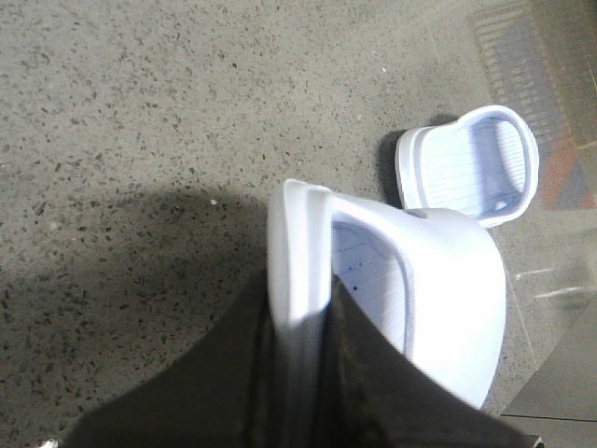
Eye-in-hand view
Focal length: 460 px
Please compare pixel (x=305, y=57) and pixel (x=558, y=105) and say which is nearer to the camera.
pixel (x=305, y=57)
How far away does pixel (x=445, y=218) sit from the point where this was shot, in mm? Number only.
209
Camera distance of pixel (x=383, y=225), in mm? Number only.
160
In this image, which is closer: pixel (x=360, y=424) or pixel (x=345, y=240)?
pixel (x=360, y=424)
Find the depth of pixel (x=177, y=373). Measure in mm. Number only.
73
